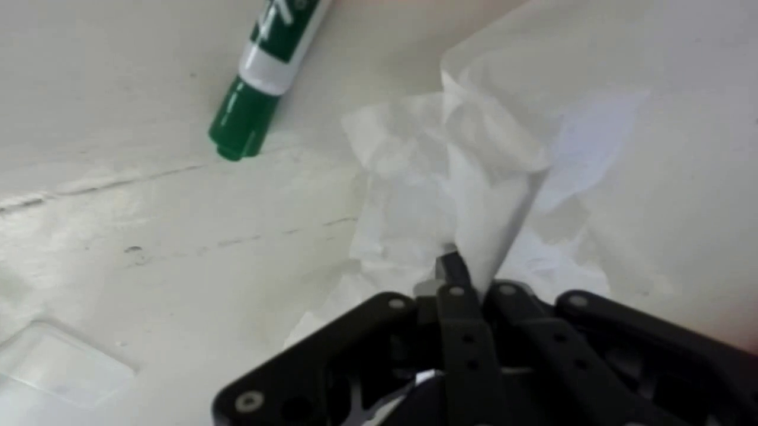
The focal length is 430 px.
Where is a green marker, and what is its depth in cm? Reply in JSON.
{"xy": [291, 18], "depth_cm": 12.7}
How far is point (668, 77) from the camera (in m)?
0.179
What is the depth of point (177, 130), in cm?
15.6
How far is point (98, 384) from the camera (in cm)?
21.9
